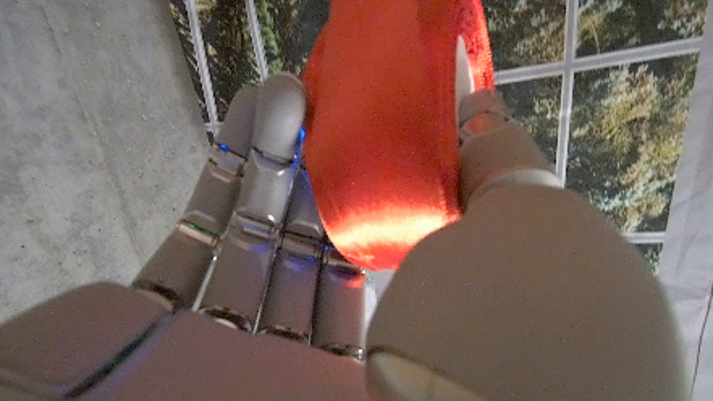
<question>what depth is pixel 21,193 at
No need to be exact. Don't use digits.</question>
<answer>Four hundred ten millimetres.</answer>
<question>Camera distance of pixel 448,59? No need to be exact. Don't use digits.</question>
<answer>Ninety-four millimetres.</answer>
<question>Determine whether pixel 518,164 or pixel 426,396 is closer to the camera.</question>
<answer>Pixel 426,396.</answer>
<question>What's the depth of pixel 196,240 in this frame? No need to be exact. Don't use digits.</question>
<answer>One hundred four millimetres.</answer>
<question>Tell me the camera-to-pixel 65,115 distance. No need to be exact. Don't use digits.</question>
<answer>Four hundred sixty-eight millimetres.</answer>
